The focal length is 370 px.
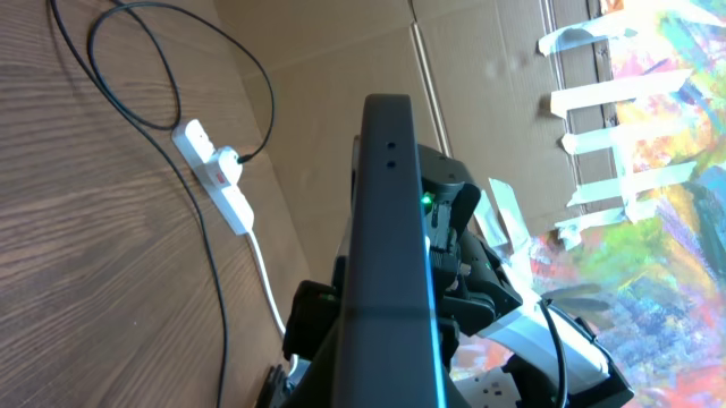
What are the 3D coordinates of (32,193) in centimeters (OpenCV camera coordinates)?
(-27.8, -1.0, 30.6)

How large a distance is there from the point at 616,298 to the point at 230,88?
1175 mm

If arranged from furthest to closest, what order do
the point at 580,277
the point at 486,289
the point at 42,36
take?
the point at 580,277 → the point at 42,36 → the point at 486,289

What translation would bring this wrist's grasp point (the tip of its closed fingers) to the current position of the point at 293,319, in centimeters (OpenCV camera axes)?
(-4.1, 3.5, 12.5)

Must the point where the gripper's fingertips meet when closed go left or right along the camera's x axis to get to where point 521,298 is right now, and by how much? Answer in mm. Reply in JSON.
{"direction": "right", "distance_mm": 136}

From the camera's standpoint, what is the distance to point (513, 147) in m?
0.931

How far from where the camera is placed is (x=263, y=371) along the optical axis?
60.3 centimetres

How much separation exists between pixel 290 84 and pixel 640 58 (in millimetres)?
839

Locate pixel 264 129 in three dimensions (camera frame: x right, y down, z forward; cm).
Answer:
(-25.1, -19.0, 93.4)

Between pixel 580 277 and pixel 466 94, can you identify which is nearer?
pixel 466 94

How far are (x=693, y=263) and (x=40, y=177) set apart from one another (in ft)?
4.565

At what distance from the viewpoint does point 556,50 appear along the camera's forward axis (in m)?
0.864

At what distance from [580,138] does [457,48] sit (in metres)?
0.385

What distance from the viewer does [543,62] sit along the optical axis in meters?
0.873

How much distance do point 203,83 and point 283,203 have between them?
35.8cm

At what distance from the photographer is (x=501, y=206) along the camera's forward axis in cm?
97.4

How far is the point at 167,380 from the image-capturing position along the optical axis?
1.293 feet

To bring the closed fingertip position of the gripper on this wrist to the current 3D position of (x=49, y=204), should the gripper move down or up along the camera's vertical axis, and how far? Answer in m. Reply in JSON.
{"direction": "up", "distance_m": 0.034}

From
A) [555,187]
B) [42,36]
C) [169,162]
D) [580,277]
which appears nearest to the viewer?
[42,36]

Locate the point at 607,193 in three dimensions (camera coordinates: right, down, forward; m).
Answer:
(0.638, -0.030, 0.959)

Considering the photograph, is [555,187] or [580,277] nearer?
[555,187]

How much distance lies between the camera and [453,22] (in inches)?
33.66

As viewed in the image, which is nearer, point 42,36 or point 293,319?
point 293,319

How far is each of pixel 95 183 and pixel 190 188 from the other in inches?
6.64

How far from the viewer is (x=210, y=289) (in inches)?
20.49

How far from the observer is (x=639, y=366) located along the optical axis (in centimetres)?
111.2

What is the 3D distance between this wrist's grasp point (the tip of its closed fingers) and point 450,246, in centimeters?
10.3
